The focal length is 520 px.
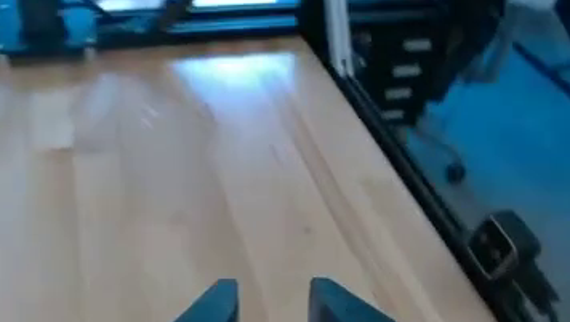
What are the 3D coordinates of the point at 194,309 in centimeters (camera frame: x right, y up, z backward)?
(-1.5, -2.5, -8.3)

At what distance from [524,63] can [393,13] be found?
7.192 feet

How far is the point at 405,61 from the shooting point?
0.846 meters

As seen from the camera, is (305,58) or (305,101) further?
(305,58)

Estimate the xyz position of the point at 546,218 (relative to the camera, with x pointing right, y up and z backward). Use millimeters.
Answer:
(892, -204, -1888)

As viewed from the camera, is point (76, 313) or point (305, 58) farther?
point (305, 58)

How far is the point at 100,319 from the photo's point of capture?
1.261 ft

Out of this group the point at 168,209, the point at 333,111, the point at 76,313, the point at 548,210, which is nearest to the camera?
the point at 76,313

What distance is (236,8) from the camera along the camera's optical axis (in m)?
0.766

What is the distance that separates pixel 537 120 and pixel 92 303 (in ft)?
7.623

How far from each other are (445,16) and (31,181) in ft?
2.111

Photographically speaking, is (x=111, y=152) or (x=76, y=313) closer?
(x=76, y=313)

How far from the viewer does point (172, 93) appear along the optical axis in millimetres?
626

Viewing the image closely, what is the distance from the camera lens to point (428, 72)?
2.911 feet

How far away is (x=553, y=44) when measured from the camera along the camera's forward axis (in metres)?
2.837

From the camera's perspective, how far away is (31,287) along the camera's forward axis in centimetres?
39.5

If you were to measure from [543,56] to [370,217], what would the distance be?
8.455ft

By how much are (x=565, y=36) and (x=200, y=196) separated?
2.888 meters

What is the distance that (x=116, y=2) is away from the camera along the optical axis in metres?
0.733

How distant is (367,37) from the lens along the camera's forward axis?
0.799 metres

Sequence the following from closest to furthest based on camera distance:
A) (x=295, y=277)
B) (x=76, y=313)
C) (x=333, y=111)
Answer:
(x=76, y=313)
(x=295, y=277)
(x=333, y=111)

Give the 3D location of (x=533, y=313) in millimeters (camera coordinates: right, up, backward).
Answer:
(213, -132, -464)

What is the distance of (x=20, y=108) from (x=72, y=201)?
169 millimetres
